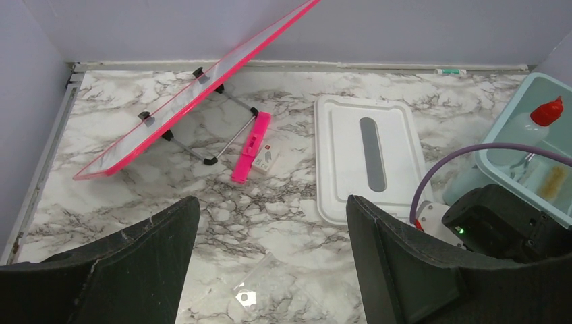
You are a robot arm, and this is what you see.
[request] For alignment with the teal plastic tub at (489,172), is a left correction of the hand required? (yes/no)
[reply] No.
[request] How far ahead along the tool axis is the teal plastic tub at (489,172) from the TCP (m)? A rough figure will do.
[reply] 0.17 metres.
